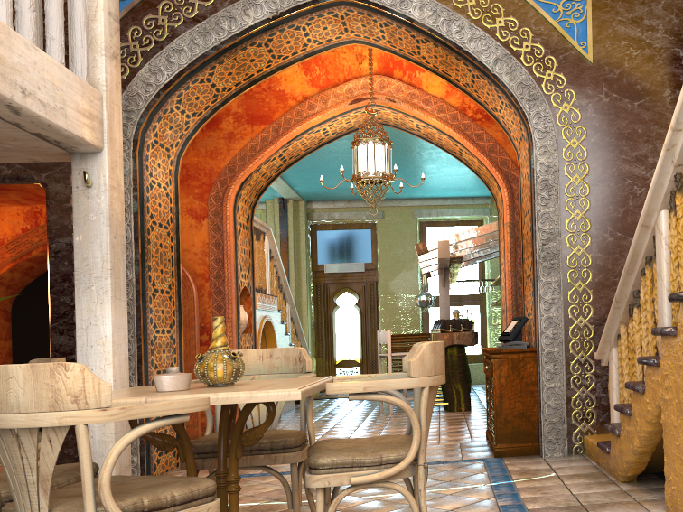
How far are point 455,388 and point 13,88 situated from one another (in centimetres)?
855

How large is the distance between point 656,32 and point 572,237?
2.18 metres

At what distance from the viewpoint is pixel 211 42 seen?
25.0ft

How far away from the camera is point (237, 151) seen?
10947 mm

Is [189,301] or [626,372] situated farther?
[189,301]

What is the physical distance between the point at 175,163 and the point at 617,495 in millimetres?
5739

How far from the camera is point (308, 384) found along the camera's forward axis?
3.68 m

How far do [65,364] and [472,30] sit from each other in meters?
5.57

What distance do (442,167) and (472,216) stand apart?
346 centimetres

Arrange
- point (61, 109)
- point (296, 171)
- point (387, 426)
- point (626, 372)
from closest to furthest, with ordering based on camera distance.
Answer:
point (61, 109), point (626, 372), point (387, 426), point (296, 171)

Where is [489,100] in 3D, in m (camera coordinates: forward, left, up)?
(8.09, -1.50, 1.63)

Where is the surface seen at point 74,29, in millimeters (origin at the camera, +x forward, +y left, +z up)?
(5350, 1566, 1345)

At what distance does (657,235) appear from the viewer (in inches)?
181

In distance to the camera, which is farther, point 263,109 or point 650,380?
point 263,109

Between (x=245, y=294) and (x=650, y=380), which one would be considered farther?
(x=245, y=294)

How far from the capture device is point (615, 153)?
283 inches

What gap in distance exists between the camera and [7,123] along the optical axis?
4.84 metres

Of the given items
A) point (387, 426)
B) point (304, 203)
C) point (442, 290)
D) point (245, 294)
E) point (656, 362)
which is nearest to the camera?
point (656, 362)

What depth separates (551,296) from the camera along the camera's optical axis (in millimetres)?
7010

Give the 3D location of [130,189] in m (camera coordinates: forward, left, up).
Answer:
(7.59, 1.81, 0.57)

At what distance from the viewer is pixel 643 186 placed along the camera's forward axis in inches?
280

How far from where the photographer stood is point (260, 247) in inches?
508

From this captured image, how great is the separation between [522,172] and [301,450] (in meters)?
4.59
